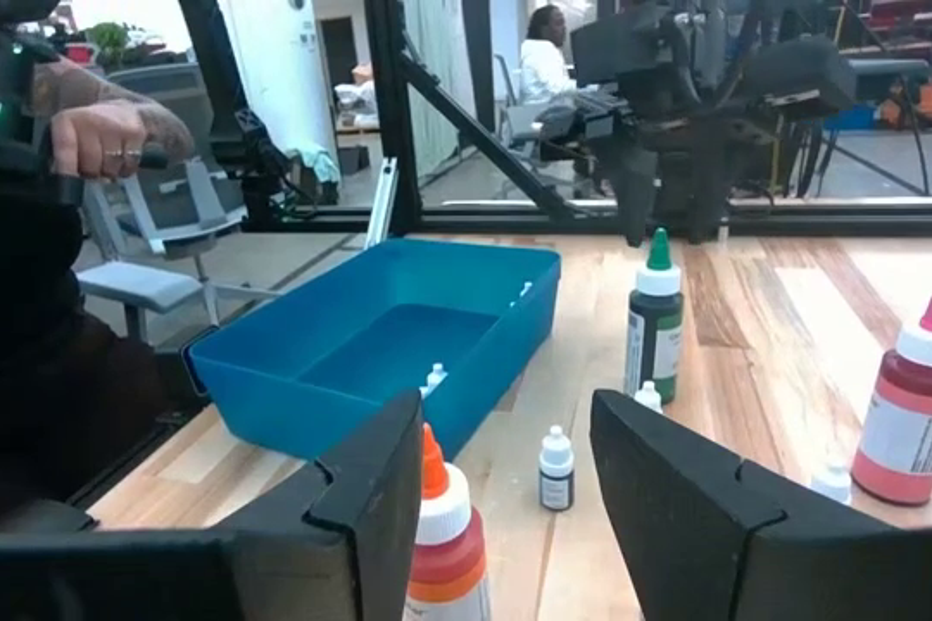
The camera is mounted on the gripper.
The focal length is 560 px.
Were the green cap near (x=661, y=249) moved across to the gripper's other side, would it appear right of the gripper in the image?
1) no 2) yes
1

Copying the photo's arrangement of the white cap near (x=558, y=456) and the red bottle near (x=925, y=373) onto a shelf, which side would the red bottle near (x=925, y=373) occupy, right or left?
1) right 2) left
1

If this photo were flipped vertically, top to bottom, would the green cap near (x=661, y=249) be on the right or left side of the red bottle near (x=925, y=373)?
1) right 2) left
2

